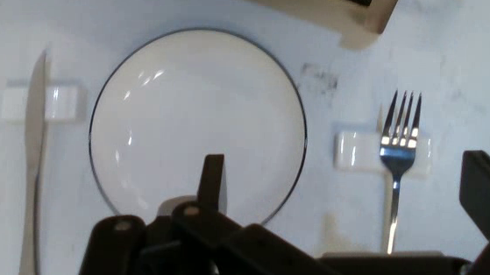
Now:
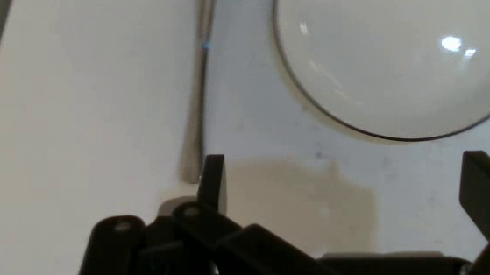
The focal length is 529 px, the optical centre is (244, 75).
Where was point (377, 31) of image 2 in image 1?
[182, 149]
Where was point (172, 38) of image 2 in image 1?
[8, 172]
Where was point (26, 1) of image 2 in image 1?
out of view
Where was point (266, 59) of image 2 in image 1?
[91, 183]
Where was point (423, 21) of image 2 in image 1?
[219, 137]
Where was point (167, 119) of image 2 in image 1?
[5, 248]
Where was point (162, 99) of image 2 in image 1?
[0, 229]
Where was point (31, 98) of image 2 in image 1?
out of view
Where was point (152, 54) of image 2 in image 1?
out of view
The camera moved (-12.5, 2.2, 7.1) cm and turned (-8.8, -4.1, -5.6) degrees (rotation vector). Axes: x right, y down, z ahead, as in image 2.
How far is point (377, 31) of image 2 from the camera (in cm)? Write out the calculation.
Same point in image 1: (182, 149)
Lens distortion: small
Without the rotation = (182, 149) rotated by (8.8, 4.1, 5.6) degrees = (218, 63)
Parallax in x = 218 - 377 = -159 px
Pixels from centre = 218 - 244 = -26 px
Depth = (focal length * move right - pixels from centre * move ahead) / parallax = (529 * (-12.5) - (-26) * 7.1) / (-159) = (-6612.5 - (-184.6)) / (-159) = -6427.9 / (-159) = 40.4 cm
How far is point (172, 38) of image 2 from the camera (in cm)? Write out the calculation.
Same point in image 1: (8, 172)
Lens distortion: small
Without the rotation = (8, 172) rotated by (8.8, 4.1, 5.6) degrees = (51, 68)
Parallax in x = 51 - 172 = -121 px
Pixels from centre = 51 - 244 = -193 px
Depth = (focal length * move right - pixels from centre * move ahead) / parallax = (529 * (-12.5) - (-193) * 7.1) / (-121) = (-6612.5 - (-1370.3)) / (-121) = -5242.2 / (-121) = 43.3 cm
